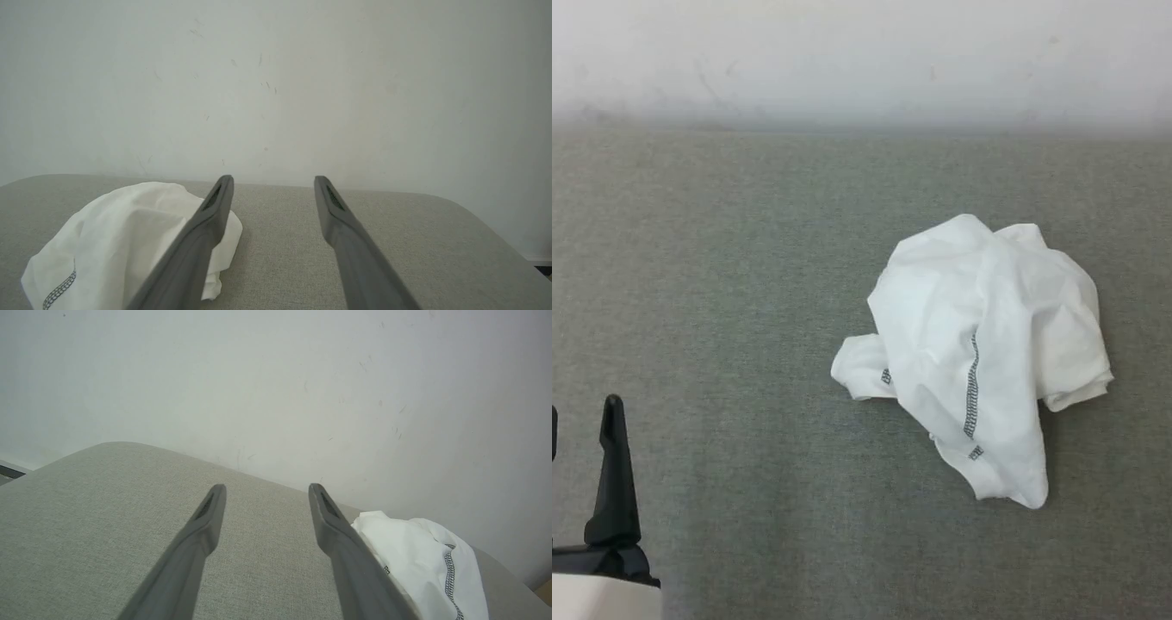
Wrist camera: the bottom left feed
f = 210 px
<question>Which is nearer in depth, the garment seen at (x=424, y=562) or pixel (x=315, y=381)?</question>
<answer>The garment seen at (x=424, y=562) sits closer.</answer>
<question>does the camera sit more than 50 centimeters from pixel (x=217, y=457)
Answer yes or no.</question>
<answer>yes</answer>
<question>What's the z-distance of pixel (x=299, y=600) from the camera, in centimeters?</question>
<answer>About 24.2 centimeters from the camera.</answer>
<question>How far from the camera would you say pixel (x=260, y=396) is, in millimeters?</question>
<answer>I'd say 558 millimeters.</answer>
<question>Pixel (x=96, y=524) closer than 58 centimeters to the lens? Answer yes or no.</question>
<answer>yes</answer>
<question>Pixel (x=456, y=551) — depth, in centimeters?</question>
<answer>That's 23.6 centimeters.</answer>
